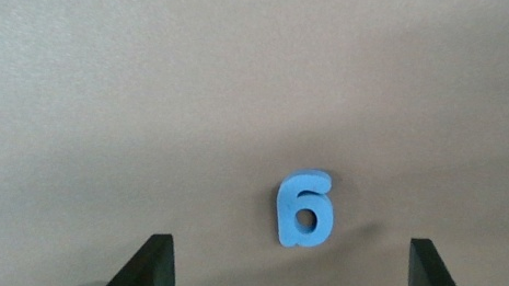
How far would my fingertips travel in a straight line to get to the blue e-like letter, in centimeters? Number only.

3

